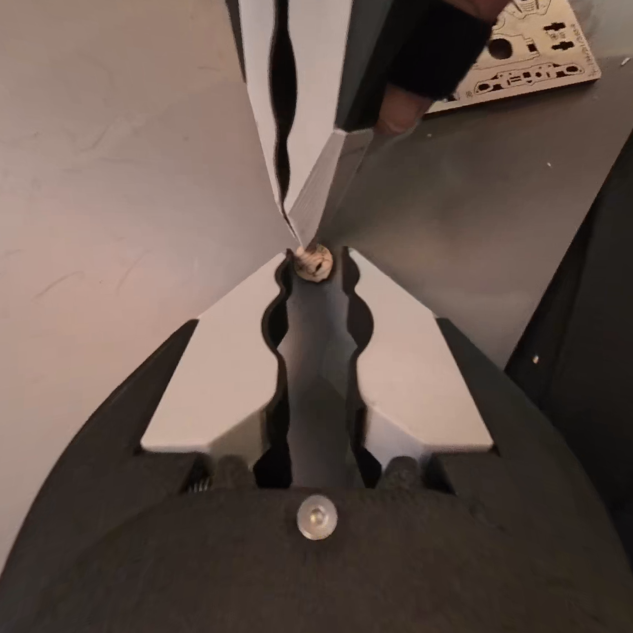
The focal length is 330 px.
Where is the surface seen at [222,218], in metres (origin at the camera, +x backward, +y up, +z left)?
(-0.156, 0.049, 0.046)

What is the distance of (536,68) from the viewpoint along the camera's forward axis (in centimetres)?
15.3

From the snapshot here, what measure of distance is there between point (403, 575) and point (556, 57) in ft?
0.740

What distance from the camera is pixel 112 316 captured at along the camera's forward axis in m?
0.154

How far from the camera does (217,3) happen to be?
0.169m

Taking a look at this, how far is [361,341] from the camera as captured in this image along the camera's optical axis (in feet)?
0.348

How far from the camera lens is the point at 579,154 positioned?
0.152 m

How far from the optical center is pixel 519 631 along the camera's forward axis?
43mm

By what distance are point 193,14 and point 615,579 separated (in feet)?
0.863

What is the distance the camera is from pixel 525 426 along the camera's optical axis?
6.8 cm

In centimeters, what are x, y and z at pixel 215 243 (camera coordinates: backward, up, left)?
(-15.5, 3.6, 4.8)

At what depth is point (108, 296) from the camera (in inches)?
6.09

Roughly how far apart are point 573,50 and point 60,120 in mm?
268

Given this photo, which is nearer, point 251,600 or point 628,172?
point 251,600

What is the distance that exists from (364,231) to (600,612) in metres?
0.134

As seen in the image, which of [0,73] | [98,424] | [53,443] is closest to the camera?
[98,424]

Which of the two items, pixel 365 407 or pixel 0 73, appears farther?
pixel 0 73

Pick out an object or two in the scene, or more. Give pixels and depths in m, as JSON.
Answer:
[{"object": "flat laser-cut plywood sheet", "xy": [530, 66], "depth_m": 0.154}, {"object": "grey desk", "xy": [76, 151], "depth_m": 0.163}]
